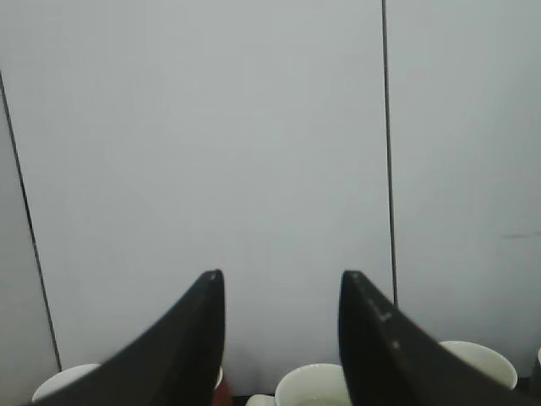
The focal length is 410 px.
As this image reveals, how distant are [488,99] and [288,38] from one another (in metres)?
0.215

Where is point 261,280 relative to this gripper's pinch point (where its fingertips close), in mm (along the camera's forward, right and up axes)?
(360, -13, -70)

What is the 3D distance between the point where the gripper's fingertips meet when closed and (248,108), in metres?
0.337

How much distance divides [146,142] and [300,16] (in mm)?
204

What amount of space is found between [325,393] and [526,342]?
0.271 metres

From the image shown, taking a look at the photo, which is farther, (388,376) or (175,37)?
(175,37)

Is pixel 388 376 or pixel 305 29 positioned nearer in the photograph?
pixel 388 376

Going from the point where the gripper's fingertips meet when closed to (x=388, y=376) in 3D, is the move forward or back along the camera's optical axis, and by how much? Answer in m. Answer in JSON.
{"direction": "back", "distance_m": 0.047}

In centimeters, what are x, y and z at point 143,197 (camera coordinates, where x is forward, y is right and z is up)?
(45.8, -14.0, -0.9)

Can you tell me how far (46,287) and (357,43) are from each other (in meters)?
0.437

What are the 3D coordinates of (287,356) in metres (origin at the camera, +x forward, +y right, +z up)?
(0.502, 0.021, -0.201)

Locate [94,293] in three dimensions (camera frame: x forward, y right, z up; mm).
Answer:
(486, -204, -121)

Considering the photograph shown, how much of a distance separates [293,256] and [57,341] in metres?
0.300

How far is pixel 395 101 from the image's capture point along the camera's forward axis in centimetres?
43.3

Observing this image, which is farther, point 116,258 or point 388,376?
point 116,258

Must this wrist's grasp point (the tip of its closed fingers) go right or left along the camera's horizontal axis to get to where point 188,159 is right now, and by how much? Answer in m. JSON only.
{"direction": "left", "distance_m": 0.091}

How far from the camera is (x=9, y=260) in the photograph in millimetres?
441

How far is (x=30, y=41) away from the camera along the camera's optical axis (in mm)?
423

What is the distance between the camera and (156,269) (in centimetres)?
47.8

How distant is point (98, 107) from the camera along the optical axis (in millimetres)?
437

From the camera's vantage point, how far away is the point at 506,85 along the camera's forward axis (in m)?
0.430

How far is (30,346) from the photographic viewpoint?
1.521 feet

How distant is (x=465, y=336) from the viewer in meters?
0.496

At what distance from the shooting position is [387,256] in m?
0.473

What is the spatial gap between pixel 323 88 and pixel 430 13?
0.125m
